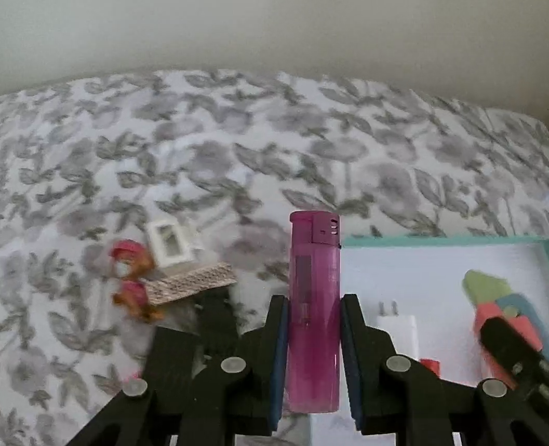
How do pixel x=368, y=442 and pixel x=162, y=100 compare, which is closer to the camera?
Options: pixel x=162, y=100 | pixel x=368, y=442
pixel x=368, y=442

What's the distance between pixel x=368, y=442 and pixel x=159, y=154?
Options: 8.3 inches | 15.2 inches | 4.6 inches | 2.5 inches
15.2 inches

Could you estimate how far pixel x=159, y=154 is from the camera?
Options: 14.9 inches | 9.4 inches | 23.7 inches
14.9 inches

